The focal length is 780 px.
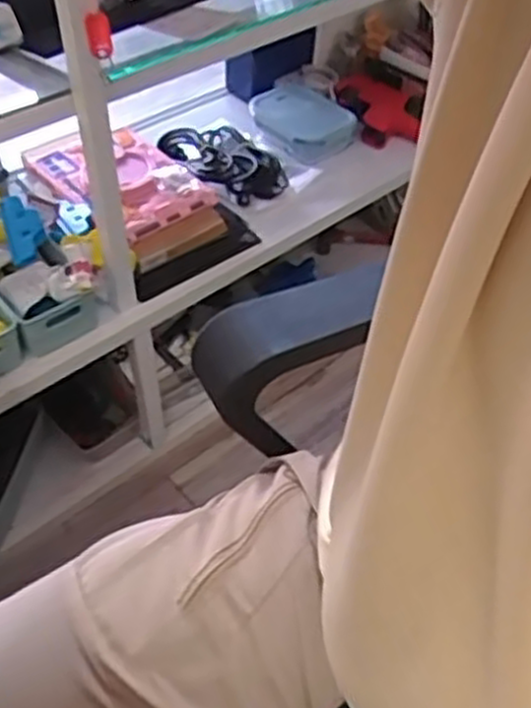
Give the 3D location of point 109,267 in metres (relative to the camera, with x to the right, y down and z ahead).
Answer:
(-0.196, -0.110, 0.994)

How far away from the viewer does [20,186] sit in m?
1.253

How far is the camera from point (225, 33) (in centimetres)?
92.9

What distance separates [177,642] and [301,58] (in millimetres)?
1180

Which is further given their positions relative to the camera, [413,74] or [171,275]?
[413,74]

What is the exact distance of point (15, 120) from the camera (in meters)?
0.794

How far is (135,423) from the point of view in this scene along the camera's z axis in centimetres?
121.5

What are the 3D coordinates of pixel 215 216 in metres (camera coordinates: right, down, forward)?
(-0.073, -0.201, 1.132)

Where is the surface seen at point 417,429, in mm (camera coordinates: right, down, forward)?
(50, 25, 255)

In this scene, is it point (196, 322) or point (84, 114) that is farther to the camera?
point (196, 322)

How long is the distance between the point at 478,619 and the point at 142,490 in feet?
3.238

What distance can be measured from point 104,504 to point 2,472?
0.531 feet

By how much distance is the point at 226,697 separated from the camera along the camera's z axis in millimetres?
463

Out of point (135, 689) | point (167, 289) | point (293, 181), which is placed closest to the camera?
point (135, 689)

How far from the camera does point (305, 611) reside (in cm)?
47.1

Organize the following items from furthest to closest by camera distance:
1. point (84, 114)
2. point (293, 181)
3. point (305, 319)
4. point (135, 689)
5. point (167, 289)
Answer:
point (293, 181) > point (167, 289) > point (84, 114) > point (305, 319) > point (135, 689)

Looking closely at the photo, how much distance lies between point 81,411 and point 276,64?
704 mm

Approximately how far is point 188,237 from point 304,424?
36.5 cm

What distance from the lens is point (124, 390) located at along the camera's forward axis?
1231 mm

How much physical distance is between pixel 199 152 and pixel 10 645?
0.899 meters

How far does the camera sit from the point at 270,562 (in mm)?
481

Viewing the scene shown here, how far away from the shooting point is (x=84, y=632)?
0.487 m

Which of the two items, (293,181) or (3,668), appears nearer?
(3,668)
